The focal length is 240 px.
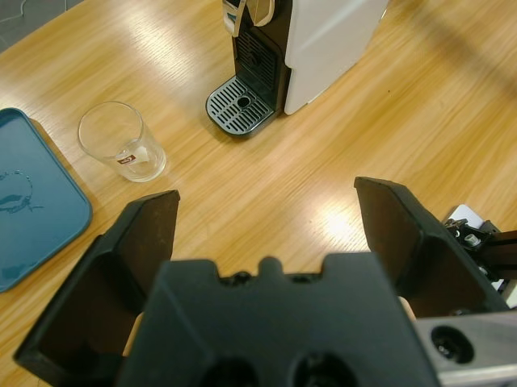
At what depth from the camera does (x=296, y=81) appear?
297mm

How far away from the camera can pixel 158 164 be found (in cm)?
32.0

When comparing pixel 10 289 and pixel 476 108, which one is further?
pixel 476 108

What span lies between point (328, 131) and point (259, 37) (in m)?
0.169

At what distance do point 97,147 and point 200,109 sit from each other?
154 mm

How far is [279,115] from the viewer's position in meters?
0.376

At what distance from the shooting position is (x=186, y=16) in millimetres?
413

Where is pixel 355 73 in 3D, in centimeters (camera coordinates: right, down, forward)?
(15.5, -23.0, 40.4)

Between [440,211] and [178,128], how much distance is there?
410 mm

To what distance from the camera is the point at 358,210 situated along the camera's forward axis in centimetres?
34.6

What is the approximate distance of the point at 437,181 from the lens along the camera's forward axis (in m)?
0.364

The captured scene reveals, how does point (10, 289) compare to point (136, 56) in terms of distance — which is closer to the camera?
point (10, 289)

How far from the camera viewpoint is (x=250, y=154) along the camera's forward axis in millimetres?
358

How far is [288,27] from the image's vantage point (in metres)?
0.222

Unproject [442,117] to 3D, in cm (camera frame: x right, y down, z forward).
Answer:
(29.3, -15.0, 39.1)

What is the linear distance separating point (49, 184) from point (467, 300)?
0.443m
